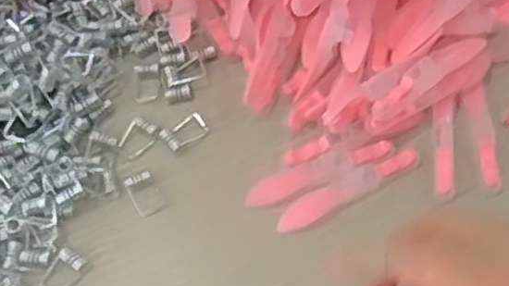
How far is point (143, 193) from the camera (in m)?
0.337
